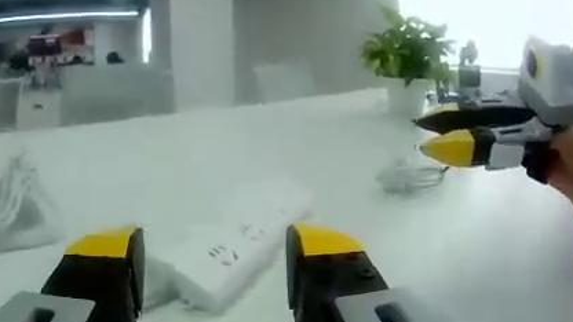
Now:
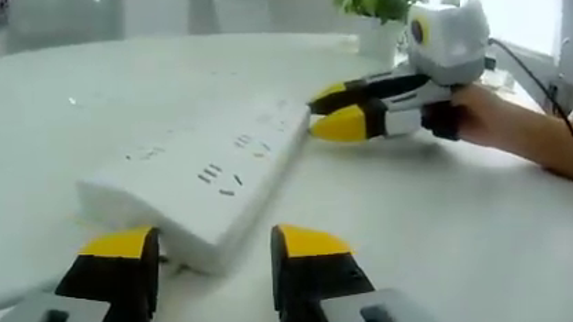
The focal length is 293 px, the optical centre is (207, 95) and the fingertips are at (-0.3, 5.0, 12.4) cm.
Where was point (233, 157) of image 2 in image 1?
[236, 236]
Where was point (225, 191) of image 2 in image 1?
[225, 263]
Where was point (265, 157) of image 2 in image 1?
[258, 240]
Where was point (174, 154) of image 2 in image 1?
[196, 233]
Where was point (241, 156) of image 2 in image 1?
[243, 238]
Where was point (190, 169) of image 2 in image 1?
[204, 247]
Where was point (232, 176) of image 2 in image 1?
[231, 254]
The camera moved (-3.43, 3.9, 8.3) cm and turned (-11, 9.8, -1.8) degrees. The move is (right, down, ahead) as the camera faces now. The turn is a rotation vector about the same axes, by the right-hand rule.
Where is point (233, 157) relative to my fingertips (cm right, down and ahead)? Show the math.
In image 1: (236, 236)
Lens distortion: noticeable, but triangulation still works here
With the camera's turn undone = (236, 236) rotated by (11, -9.8, 1.8) degrees = (182, 172)
Disparity in x = 182 − 233 = -51 px
Pixels from centre = 182 − 207 = -25 px
Depth = (focal length × move right − pixels from centre × move ahead) / disparity = (293 × (-3.43) − (-25) × 8.3) / (-51) = (-1004.99 − (-207.5)) / (-51) = -797.49 / (-51) = 15.6 cm
Right of the camera = (x − centre x) × depth / focal length = (233 − 207) × 15.6 / 293 = 1.4 cm
Down from the camera = (y − centre y) × depth / focal length = (157 − 95) × 15.6 / 293 = 3.3 cm
Offset = (right, down, depth) − fingertips = (1.4, 3.3, 15.6) − (-0.3, 5.0, 12.4) = (1.7, -1.7, 3.2) cm
Between the fingers? no
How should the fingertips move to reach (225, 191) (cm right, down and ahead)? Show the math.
In image 1: (225, 263)
Lens distortion: noticeable, but triangulation still works here
With the camera's turn undone = (225, 263) rotated by (11, -9.8, 1.8) degrees = (171, 195)
Disparity in x = 171 − 225 = -54 px
Pixels from centre = 171 − 207 = -36 px
Depth = (focal length × move right − pixels from centre × move ahead) / disparity = (293 × (-3.43) − (-36) × 8.3) / (-54) = (-1004.99 − (-298.8)) / (-54) = -706.19 / (-54) = 13.1 cm
Right of the camera ≈ 0.8 cm
Down from the camera ≈ 4.5 cm
Offset = (right, down, depth) − fingertips = (0.8, 4.5, 13.1) − (-0.3, 5.0, 12.4) = (1.1, -0.5, 0.7) cm
Between the fingers? maybe
